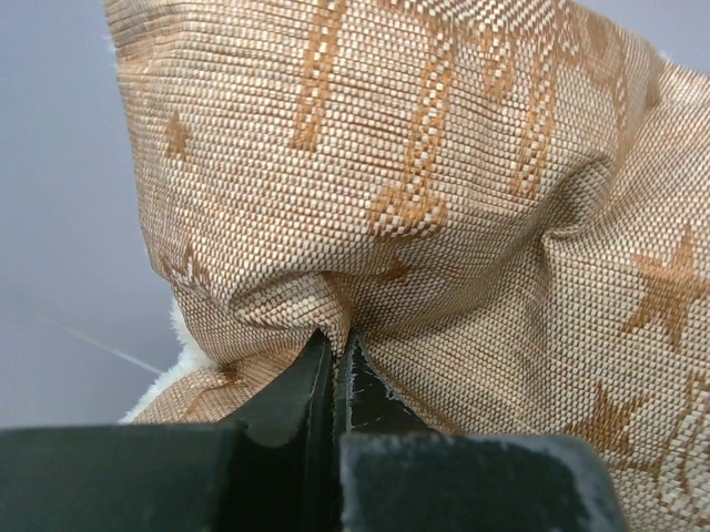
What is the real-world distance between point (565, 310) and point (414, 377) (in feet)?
0.172

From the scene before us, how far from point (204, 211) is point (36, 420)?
16.8cm

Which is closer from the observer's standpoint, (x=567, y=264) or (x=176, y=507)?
(x=176, y=507)

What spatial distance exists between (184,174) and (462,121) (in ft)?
0.241

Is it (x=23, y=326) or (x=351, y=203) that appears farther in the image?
(x=23, y=326)

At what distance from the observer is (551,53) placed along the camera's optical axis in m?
0.119

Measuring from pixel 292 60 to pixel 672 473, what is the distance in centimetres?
16.8

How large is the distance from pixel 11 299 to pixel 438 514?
9.99 inches

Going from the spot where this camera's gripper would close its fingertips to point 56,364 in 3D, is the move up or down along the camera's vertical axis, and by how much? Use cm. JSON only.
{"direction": "down", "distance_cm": 2.4}

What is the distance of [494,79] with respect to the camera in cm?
11.5

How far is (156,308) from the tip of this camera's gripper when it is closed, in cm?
13.0

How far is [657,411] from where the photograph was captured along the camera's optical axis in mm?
134

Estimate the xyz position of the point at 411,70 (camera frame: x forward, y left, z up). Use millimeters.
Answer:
(108, -12, 50)

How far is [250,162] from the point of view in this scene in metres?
0.107

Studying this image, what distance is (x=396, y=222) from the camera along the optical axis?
107 millimetres

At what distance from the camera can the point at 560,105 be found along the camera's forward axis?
12.0 cm

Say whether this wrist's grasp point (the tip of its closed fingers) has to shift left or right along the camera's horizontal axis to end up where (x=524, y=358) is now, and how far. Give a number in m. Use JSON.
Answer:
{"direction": "right", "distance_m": 0.062}

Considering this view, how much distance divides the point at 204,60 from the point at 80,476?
10.3 centimetres

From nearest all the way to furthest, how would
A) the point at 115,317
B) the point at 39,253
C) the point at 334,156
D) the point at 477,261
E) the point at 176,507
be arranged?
the point at 176,507
the point at 334,156
the point at 477,261
the point at 39,253
the point at 115,317

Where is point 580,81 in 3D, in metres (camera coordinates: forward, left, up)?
(0.123, -0.063, 0.054)

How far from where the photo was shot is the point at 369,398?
0.087m

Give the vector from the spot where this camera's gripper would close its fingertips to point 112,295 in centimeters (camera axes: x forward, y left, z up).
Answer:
(6.9, 11.8, 1.1)

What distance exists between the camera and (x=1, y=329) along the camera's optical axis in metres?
0.207

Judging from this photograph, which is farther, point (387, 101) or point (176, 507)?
point (387, 101)

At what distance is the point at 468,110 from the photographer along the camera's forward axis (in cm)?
11.2

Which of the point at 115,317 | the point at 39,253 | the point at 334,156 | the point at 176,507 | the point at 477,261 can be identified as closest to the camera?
the point at 176,507

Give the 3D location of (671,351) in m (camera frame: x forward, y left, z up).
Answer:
(0.131, -0.095, -0.025)
